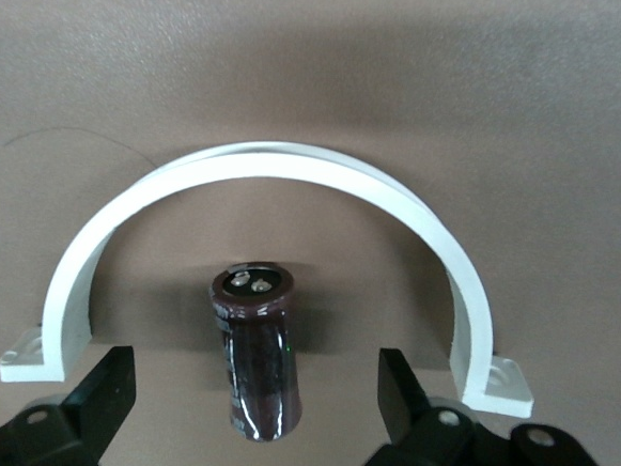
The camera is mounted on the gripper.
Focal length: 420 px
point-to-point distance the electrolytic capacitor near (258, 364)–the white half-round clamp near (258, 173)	2.7 in
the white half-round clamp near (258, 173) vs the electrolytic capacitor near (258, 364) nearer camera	the white half-round clamp
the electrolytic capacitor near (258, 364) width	0.9 in
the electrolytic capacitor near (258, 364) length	2.6 in
